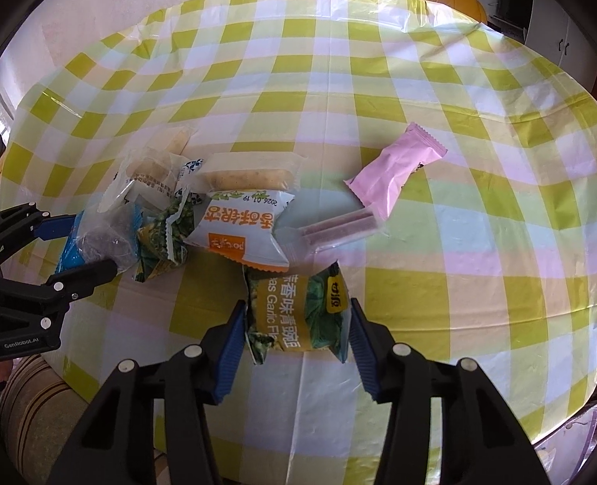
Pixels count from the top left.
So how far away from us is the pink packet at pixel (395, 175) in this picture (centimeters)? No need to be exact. approx. 14 cm
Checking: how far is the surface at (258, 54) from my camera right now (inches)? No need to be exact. approx. 11 in
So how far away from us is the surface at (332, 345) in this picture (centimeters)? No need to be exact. approx. 10 cm
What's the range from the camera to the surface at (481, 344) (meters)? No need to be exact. approx. 0.11 m
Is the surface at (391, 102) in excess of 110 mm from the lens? yes
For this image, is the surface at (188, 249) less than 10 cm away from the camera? no
